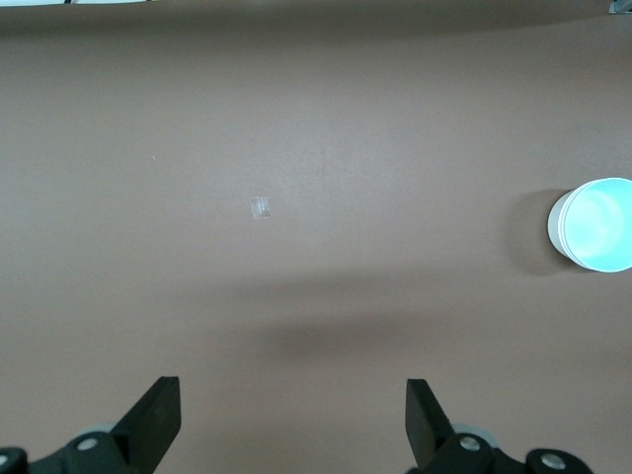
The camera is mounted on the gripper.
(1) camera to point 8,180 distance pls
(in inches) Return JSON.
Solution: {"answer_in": 20.7}
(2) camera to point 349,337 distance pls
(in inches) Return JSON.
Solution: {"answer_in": 21.3}
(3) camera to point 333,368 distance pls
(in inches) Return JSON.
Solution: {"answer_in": 21.4}
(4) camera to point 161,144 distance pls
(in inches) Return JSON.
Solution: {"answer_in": 20.7}
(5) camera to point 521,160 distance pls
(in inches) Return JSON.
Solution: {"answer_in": 20.8}
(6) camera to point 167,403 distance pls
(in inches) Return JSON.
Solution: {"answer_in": 5.4}
